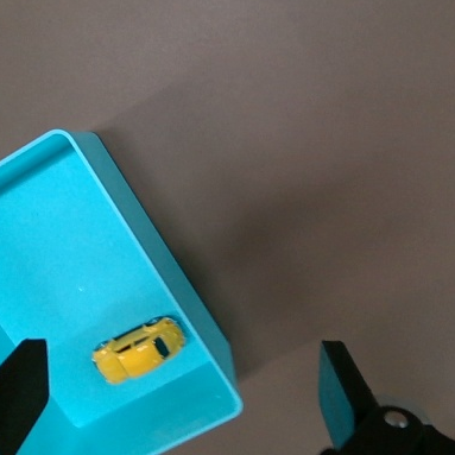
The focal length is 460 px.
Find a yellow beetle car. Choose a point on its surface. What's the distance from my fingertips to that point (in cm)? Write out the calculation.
Where the fingertips would meet: at (186, 349), depth ≈ 16.4 cm
Yellow beetle car: at (138, 351), depth ≈ 49.6 cm
Forward = object depth - fingertip depth = 49.6 - 16.4 = 33.2 cm
Right of the fingertips ≈ -7.3 cm
Down from the fingertips ≈ 12.8 cm
Distance = sqrt(forward^2 + right^2 + down^2) = sqrt(33.2^2 + (-7.3)^2 + 12.8^2) = 36.3 cm
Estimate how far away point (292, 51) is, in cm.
47.2
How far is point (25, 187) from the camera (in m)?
0.498
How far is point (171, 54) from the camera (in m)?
0.474
